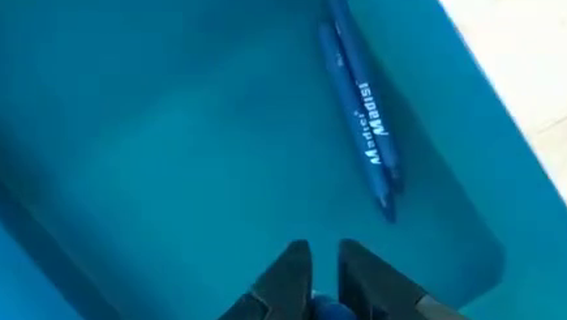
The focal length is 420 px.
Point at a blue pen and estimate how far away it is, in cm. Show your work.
Location: (331, 48)
Opposite edges: (321, 24), (393, 219)
Apparent size = √((393 − 321)² + (219 − 24)²) = 208 px
Real size ≈ 8.9 cm
Depth = focal length × real size / apparent size = 420 × 8.9 / 208 = 18.0 cm
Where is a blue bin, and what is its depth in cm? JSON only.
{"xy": [111, 153], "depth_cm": 18.8}
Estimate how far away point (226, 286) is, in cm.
20.0
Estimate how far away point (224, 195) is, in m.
0.192
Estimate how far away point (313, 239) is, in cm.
19.6
